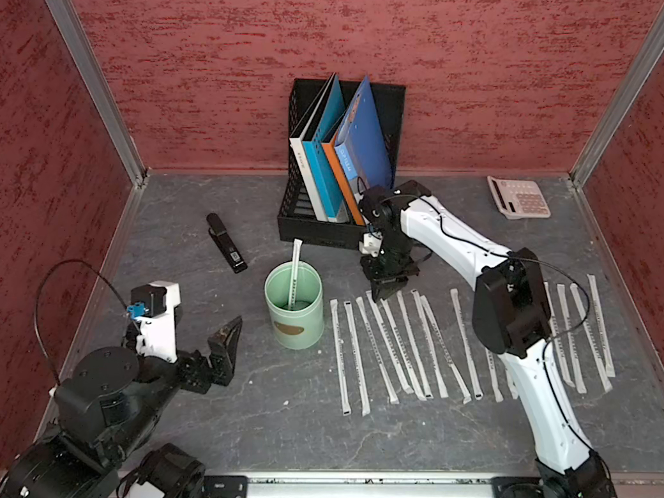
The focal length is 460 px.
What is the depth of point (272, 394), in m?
0.87
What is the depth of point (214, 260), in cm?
105.8
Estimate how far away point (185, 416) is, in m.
0.85
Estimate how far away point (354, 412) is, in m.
0.84
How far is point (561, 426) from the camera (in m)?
0.64
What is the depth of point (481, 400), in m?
0.86
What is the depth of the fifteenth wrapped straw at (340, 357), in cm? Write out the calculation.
Edges: (332, 298), (348, 416)
Actual size ≈ 23.7 cm
Apparent size = √((348 − 332)² + (416 − 298)²) = 119 px
Distance from the camera = focal length × actual size / apparent size = 460 × 23.7 / 119 = 91.6 cm
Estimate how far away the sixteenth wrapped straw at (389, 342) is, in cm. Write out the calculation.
Edges: (366, 292), (412, 392)
Actual size ≈ 22.2 cm
Apparent size = √((412 − 366)² + (392 − 292)²) = 110 px
Distance from the camera = focal length × actual size / apparent size = 460 × 22.2 / 110 = 92.8 cm
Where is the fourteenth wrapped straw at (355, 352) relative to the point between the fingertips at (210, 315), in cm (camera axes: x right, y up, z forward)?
21.2, -13.0, 27.2
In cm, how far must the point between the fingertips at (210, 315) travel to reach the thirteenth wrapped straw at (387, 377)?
40.3
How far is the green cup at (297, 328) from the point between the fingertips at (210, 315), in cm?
25.2
